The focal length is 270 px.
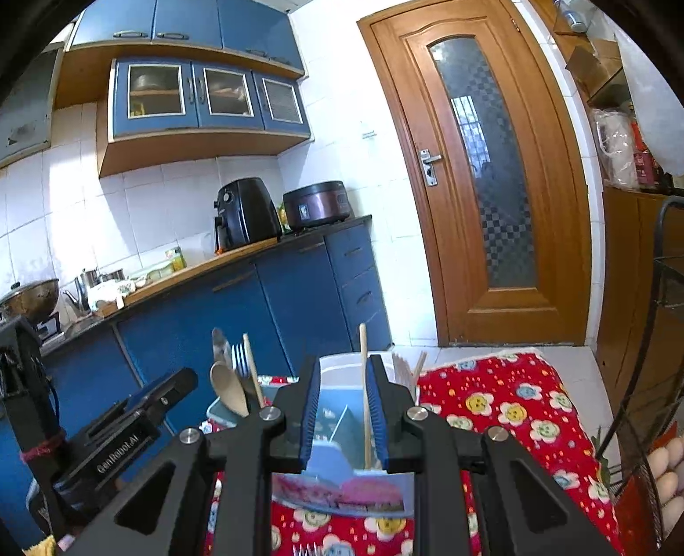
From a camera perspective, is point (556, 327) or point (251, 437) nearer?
point (251, 437)

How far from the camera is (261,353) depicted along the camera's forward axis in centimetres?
80.0

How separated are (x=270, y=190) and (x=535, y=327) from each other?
5.523ft

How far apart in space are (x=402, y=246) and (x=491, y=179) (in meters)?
0.584

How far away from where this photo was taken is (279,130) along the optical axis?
1.197 metres

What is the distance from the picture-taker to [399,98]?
43.59 inches

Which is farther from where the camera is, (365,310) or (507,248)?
(365,310)

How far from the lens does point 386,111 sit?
1.170 meters

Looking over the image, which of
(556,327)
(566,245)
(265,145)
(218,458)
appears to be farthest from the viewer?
(265,145)

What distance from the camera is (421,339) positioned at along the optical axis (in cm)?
150.7

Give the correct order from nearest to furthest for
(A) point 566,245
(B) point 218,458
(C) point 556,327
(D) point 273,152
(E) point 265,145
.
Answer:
(B) point 218,458 → (A) point 566,245 → (C) point 556,327 → (E) point 265,145 → (D) point 273,152

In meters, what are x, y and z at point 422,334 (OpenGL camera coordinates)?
(0.468, -0.323, -1.495)

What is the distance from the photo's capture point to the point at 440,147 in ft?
3.623

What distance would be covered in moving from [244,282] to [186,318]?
217 millimetres

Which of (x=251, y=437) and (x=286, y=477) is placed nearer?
(x=251, y=437)

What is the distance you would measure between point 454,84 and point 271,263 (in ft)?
3.816

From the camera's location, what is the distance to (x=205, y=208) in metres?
1.175

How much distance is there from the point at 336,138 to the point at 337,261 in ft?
2.374

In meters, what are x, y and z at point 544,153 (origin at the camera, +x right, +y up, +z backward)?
(0.894, 0.573, -0.850)

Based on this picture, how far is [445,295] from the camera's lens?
1337 millimetres

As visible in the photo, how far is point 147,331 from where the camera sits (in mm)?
507

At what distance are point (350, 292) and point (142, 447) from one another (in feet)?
3.840

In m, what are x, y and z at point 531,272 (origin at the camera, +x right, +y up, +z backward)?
(0.910, 0.042, -1.062)
